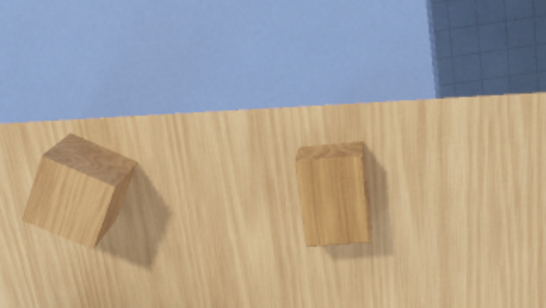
How far is the spot at pixel (72,38) from me, looking through this camera in centimetres? Tell me briefly. -> Its depth is about 30.8 centimeters.
How far is the block at (334,194) from me, looking through this camera in centimetres? Tell me briefly. -> Its depth is about 29.5 centimeters.
How far is the spot at pixel (113,266) from me, looking through this camera in centimetres? Tell me briefly. -> Its depth is about 33.9 centimeters.
How far is the spot at pixel (80,235) from me, looking through this camera in centimetres? Tell me briefly. -> Its depth is about 30.2 centimeters.
How far is the spot at pixel (130,250) from me, looking through this camera in centimetres? Tell me briefly. -> Its depth is about 33.6 centimeters.
How far is the spot at pixel (28,302) from me, looking through this camera in centimetres? Tell me briefly. -> Its depth is about 35.1 centimeters.
